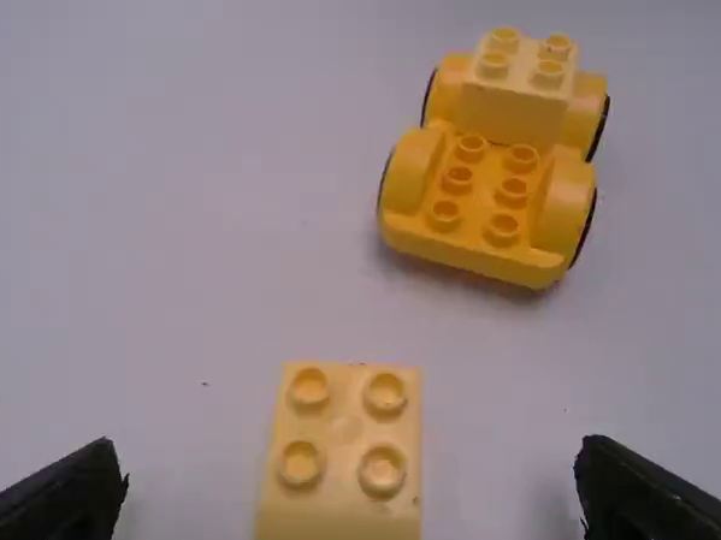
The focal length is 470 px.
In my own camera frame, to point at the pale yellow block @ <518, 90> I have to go up.
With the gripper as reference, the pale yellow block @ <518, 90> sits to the right.
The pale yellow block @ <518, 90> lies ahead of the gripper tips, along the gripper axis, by 0.081m.
